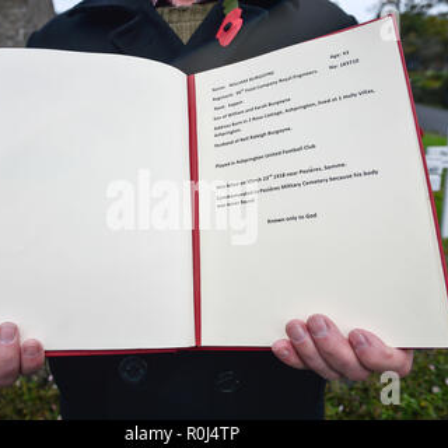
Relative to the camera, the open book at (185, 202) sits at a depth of fourteen inches.
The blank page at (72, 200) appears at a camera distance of thirteen inches.
